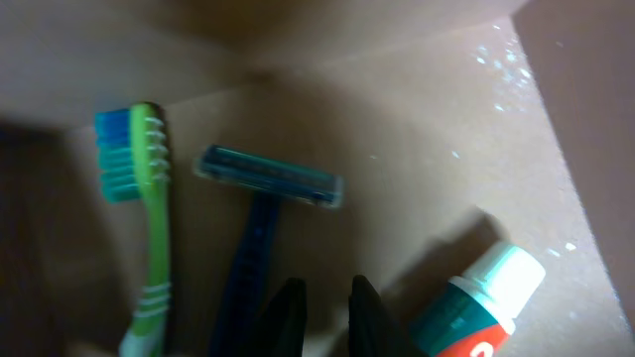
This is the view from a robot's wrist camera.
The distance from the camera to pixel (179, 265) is 4 inches.
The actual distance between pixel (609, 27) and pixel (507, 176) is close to 2 inches.
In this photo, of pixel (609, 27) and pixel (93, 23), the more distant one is pixel (609, 27).
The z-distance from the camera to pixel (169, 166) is 4 inches.
